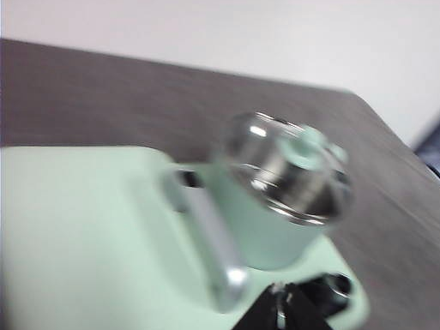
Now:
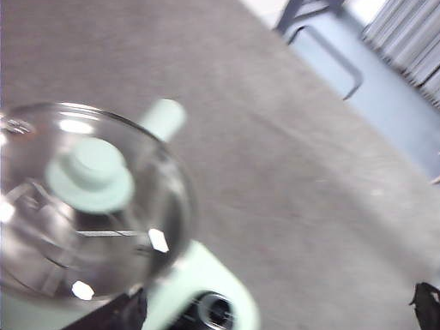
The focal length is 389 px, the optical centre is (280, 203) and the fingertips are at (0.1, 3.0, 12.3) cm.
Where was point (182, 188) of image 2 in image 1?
[346, 189]
